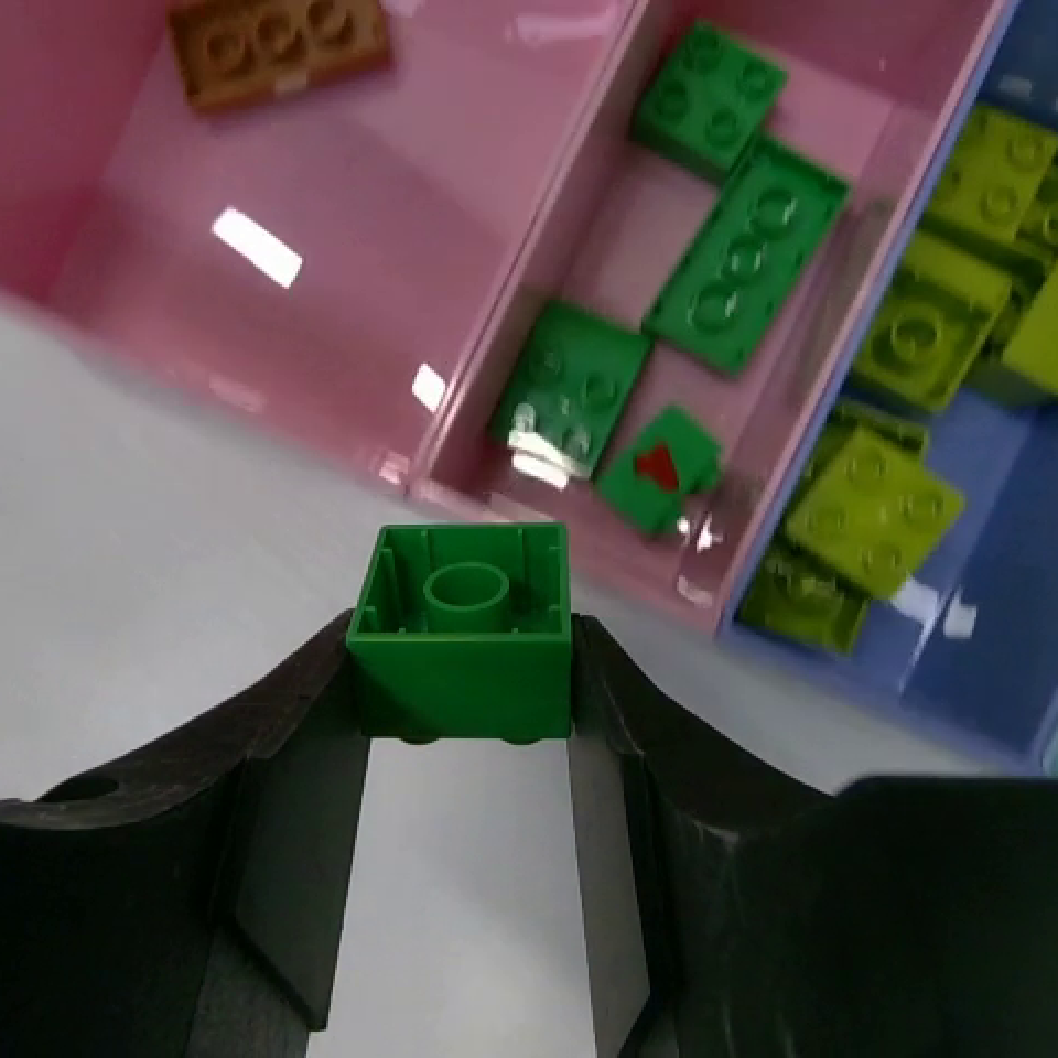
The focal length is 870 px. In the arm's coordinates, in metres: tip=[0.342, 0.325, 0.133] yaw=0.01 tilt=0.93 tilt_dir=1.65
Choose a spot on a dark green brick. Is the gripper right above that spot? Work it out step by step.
Dark green brick: pixel (461, 624)
Where the gripper would land: (468, 633)
Offset right in the picture ≈ 0.002 m
Offset up in the picture ≈ 0.003 m
Picture right, in the arm's axes = (cos(yaw), sin(yaw)) = (cos(0.01), sin(0.01)) = (1.000, 0.010)
Picture up, in the arm's axes = (-sin(yaw), cos(yaw)) = (-0.010, 1.000)
Move = offset right · picture right + offset up · picture up = 0.002 · (1.000, 0.010) + 0.003 · (-0.010, 1.000) = (0.002, 0.003) m
New position = tip + move = (0.342, 0.325) + (0.002, 0.003) = (0.344, 0.328) m
Length of the move = √(0.002² + 0.003²) = 0.004 m
Lined up (within 0.02 m)? 0.004 < 0.02, so yes
